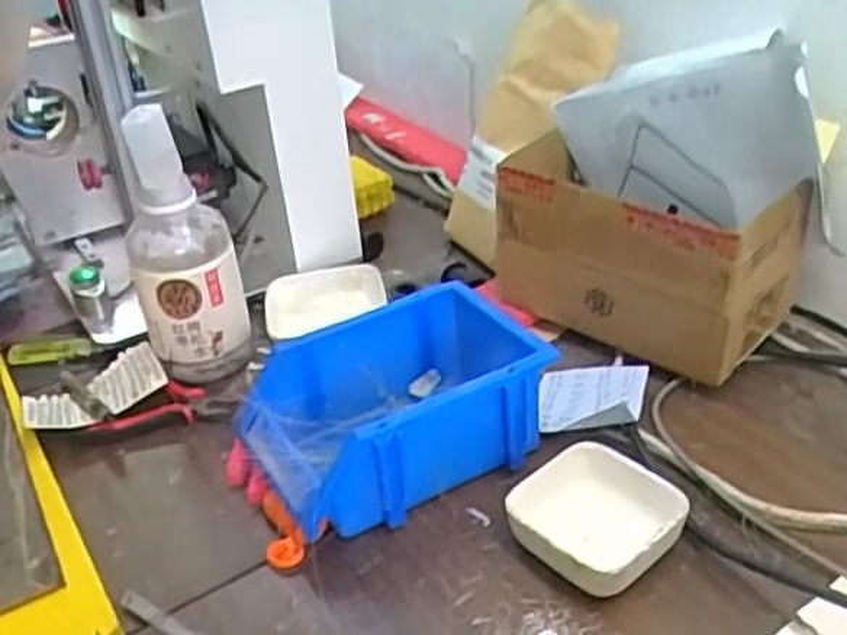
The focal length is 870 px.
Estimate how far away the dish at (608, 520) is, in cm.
51.3
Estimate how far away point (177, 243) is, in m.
0.618
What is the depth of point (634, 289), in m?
0.616
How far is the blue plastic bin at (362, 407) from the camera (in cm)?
58.1
